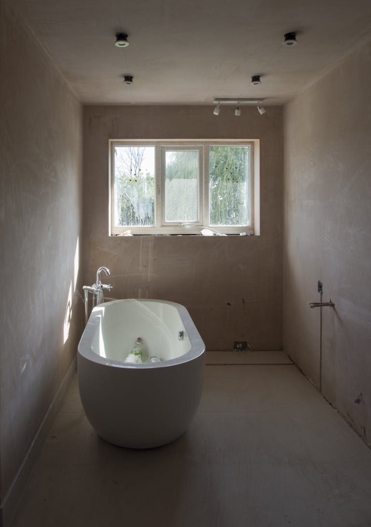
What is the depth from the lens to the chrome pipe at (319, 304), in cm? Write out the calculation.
Edge pixels: (308, 304), (334, 304)
Real span across the view ≈ 18.5 cm
Span in pixels = 334 - 308 = 26 px
Focal length ≈ 380 px
Depth = focal length · real span / span in pixels = 380 · 18.5 / 26 = 270.4 cm
